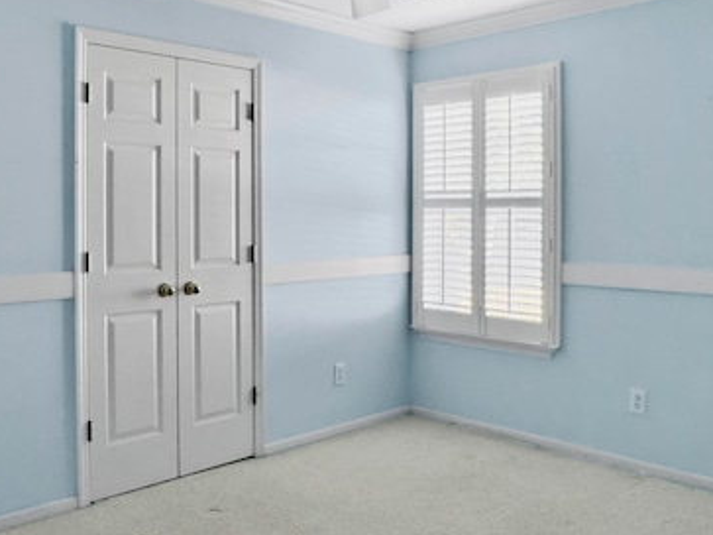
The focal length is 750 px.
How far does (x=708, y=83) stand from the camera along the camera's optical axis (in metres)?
3.62

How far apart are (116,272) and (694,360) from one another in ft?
9.13

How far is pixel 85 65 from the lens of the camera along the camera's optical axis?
3267 mm

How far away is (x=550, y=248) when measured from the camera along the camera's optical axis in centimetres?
417

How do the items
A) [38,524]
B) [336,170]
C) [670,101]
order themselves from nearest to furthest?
[38,524], [670,101], [336,170]

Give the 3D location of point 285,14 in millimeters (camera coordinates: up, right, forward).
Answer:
(1385, -390, 4093)

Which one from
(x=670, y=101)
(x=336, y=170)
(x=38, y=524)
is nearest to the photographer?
(x=38, y=524)

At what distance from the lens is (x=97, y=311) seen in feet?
11.0

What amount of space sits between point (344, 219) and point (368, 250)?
28cm

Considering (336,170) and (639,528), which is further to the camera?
(336,170)

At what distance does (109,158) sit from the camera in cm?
337

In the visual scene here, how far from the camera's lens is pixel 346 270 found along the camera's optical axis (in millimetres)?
4499

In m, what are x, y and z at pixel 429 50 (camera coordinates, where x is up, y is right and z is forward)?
(1.37, 0.46, 4.77)

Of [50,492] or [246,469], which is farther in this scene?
[246,469]

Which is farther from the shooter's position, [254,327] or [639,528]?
[254,327]

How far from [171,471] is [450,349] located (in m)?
1.90

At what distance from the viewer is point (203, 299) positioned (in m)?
3.79

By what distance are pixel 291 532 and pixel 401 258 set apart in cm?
215

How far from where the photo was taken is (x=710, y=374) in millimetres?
3675

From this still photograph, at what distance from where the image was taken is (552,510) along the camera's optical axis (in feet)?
11.1

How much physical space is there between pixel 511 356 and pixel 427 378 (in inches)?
26.3

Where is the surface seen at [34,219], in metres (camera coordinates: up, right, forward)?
(0.21, -1.37, 3.14)

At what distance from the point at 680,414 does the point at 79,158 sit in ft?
10.1
